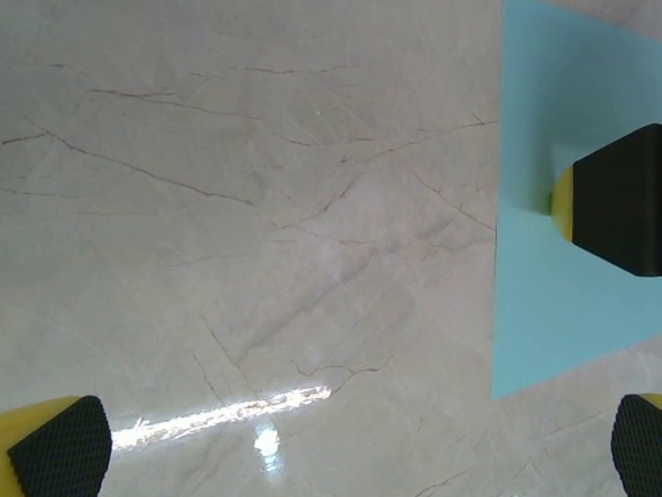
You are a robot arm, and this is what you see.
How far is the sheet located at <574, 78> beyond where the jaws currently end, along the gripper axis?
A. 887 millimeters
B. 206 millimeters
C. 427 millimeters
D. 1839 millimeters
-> B
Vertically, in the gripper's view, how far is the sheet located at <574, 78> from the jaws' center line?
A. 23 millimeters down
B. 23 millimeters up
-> B
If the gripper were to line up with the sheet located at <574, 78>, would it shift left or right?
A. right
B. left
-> A
